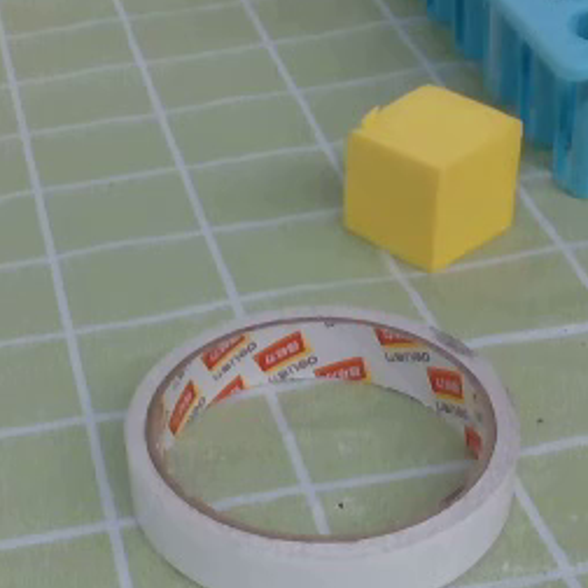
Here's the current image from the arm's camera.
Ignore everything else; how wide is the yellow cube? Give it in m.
0.049 meters
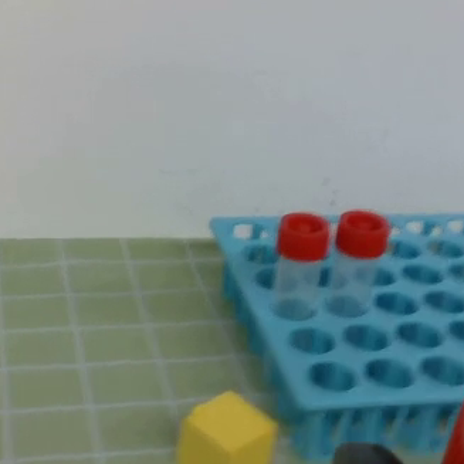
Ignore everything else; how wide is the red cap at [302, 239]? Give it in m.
0.029 meters
